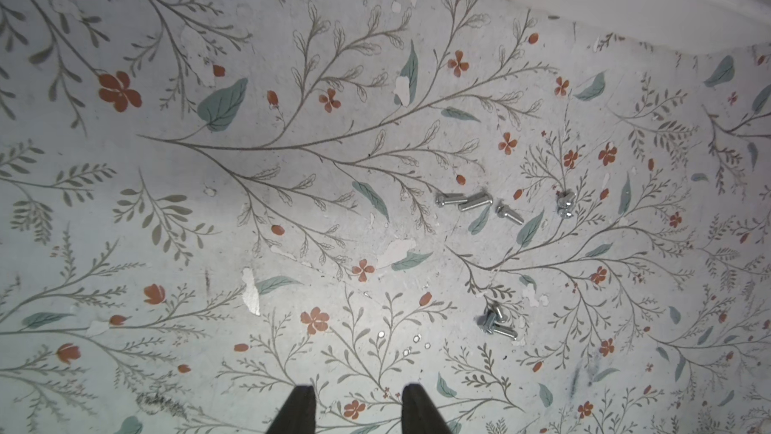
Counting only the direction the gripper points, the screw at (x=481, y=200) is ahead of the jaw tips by 0.128 m.
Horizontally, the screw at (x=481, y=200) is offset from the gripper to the right.
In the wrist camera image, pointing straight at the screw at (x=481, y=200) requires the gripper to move up.
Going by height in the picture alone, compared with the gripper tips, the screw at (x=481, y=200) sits higher.
